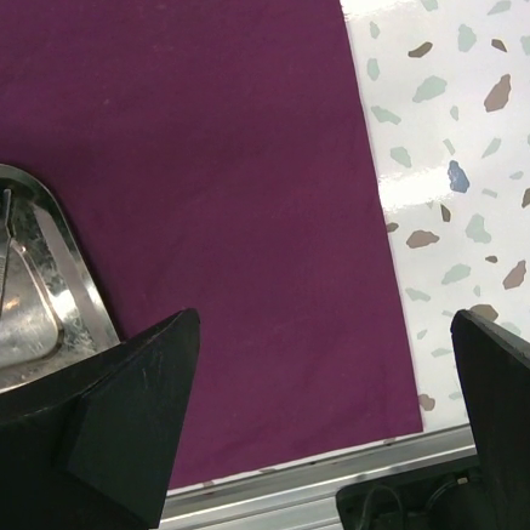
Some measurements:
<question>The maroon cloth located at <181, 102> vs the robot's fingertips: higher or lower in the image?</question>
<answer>higher</answer>
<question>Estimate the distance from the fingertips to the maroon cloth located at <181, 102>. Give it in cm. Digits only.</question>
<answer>17.7</answer>
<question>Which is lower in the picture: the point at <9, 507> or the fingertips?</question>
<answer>the point at <9, 507></answer>
